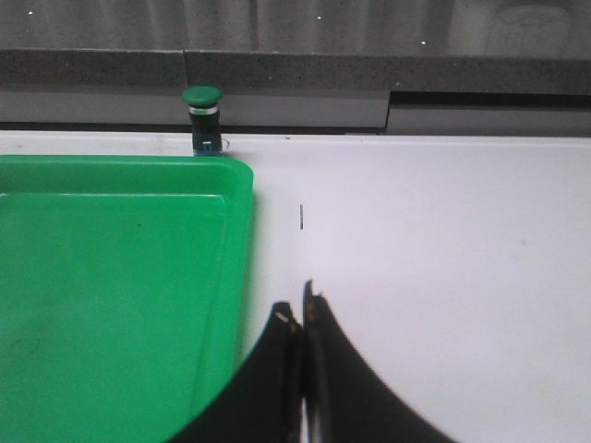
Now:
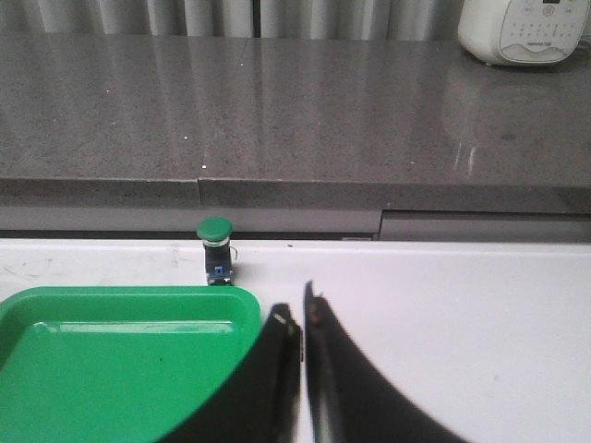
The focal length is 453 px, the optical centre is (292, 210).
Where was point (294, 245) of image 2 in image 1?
[291, 137]
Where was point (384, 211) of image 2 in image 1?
[392, 95]
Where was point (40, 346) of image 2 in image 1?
[0, 214]
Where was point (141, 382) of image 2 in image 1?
[116, 245]
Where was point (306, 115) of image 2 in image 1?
[304, 14]
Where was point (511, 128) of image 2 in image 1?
[527, 23]
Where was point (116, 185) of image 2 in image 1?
[92, 59]
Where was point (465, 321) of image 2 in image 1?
[485, 197]
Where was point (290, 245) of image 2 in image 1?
[287, 138]
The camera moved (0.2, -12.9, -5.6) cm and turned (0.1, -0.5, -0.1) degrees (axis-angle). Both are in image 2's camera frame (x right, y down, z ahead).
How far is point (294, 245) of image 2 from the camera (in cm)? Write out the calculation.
In image 1: (291, 137)
Lens distortion: small
Corrected for the turn = (291, 137) rotated by (-0.1, 0.5, 0.1) degrees = (295, 138)
Disparity in y = 138 − 245 = -107 px
Pixels from centre = 138 − 210 = -72 px
Depth = (focal length × move down − pixels from centre × move ahead) / disparity = (453 × (-12.9) − (-72) × (-5.6)) / (-107) = (-5843.7 − 403.2) / (-107) = -6246.9 / (-107) = 58.4 cm
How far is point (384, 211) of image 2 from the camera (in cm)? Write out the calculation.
In image 1: (392, 95)
Lens distortion: small
Corrected for the turn = (392, 95) rotated by (-0.1, 0.5, 0.1) degrees = (396, 96)
Disparity in y = 96 − 211 = -115 px
Pixels from centre = 96 − 210 = -114 px
Depth = (focal length × move down − pixels from centre × move ahead) / disparity = (453 × (-12.9) − (-114) × (-5.6)) / (-115) = (-5843.7 − 638.4) / (-115) = -6482.1 / (-115) = 56.4 cm
